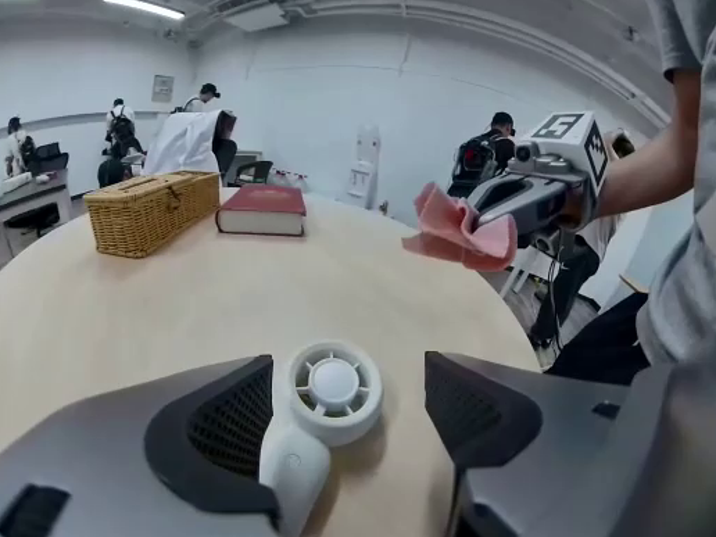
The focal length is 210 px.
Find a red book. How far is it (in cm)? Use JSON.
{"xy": [260, 208], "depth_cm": 38.8}
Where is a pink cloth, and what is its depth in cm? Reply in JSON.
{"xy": [487, 249], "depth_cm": 12.5}
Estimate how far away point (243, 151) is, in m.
2.960
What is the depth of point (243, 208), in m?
0.372
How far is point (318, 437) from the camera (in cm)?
10.8
